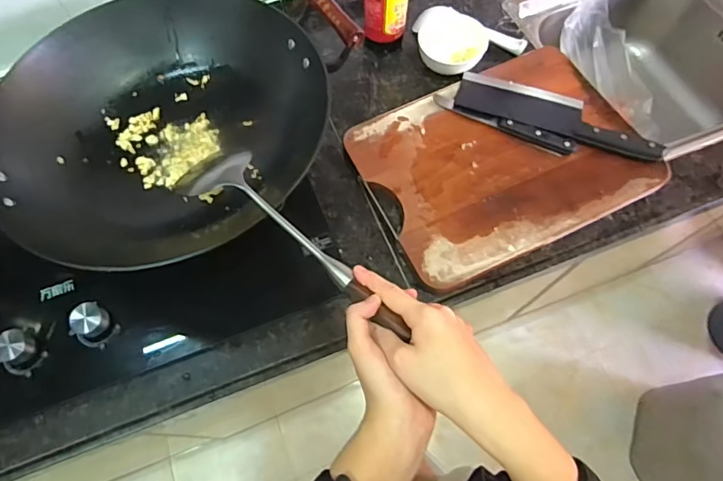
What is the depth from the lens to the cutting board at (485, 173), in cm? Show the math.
Opposite edges: (398, 239), (625, 126)
Actual span across the line of sight ≈ 37.1 cm
Span in the image = √((625 - 398)² + (239 - 126)²) = 254 px
Focal length ≈ 480 px
Depth = focal length × actual span / span in the image = 480 × 37.1 / 254 = 70.1 cm
